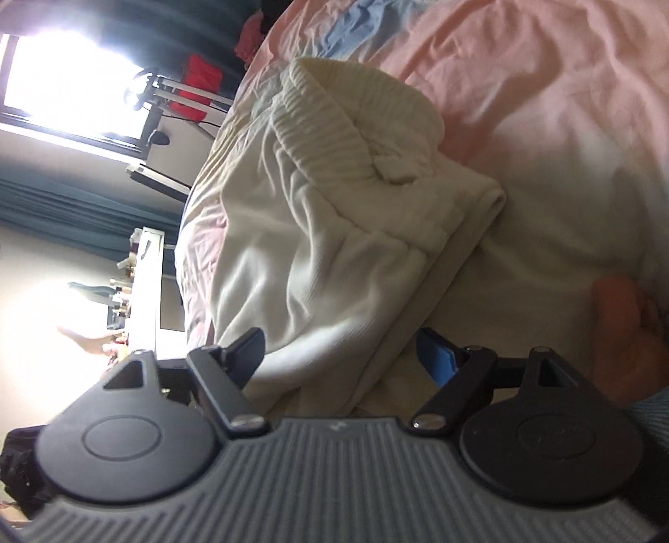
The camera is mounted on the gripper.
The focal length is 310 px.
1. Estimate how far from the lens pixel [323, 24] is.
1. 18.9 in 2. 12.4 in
1
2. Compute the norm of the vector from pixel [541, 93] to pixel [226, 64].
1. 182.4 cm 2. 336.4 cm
1
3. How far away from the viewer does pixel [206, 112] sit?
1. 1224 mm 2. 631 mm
1
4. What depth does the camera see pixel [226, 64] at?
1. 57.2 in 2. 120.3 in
1
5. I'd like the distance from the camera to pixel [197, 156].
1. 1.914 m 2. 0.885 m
1
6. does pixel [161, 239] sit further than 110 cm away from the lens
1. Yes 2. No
1
